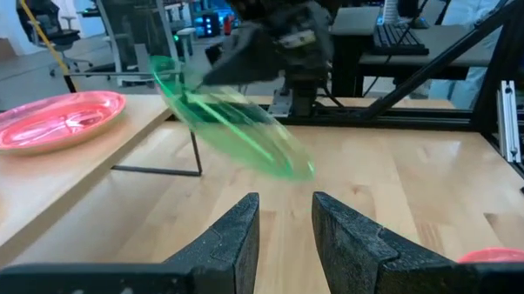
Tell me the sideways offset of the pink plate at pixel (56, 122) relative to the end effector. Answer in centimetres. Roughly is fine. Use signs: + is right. -27
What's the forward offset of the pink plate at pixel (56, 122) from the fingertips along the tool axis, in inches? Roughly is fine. 10
